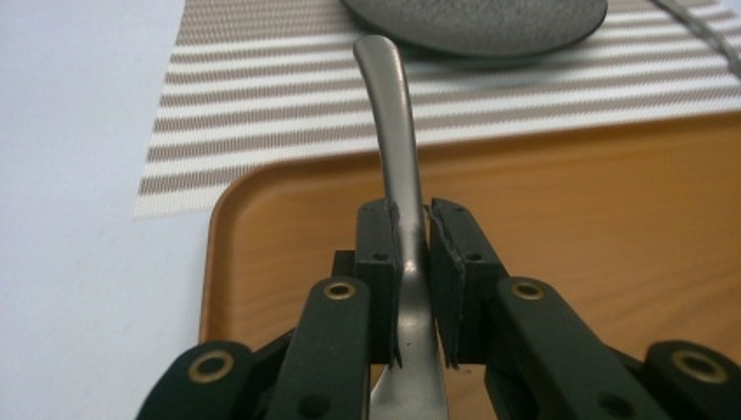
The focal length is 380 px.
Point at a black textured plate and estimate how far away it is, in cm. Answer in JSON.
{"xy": [479, 28], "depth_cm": 27.8}
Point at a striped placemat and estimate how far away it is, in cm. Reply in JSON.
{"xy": [263, 104], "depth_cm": 23.3}
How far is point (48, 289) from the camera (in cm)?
16.0
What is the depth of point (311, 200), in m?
0.19
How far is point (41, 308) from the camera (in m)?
0.15
